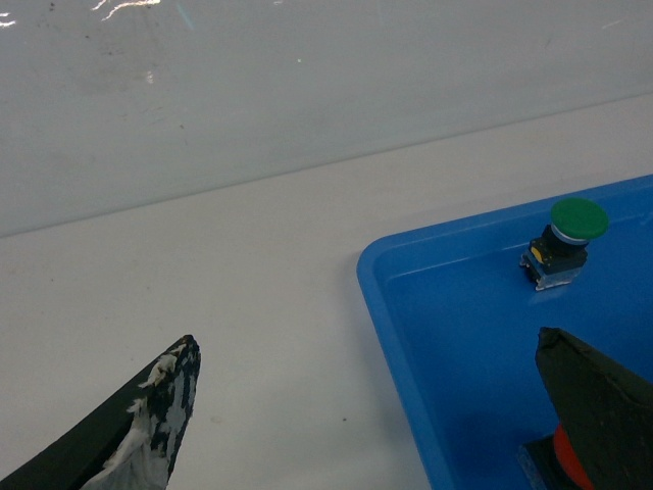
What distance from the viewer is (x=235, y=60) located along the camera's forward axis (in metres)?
0.40

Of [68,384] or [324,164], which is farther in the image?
[324,164]

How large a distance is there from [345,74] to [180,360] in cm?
41.1

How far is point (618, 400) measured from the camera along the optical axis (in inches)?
3.07

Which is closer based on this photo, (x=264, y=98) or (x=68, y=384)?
(x=68, y=384)

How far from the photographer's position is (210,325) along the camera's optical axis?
0.35 meters

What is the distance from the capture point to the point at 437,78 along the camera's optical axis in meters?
0.46

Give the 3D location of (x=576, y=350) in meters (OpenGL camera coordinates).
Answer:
(0.052, -0.021, -0.090)

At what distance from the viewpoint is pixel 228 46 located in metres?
0.40

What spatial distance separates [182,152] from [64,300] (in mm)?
185

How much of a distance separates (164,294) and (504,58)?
0.44 metres

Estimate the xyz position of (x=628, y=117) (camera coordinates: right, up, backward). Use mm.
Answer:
(352, 170, -502)

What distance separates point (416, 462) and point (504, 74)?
1.416 ft

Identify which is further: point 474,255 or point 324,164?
point 324,164

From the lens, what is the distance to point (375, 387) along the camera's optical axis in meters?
0.30

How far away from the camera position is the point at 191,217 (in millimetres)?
432

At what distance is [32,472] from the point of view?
62 mm

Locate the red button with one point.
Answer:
[563, 460]
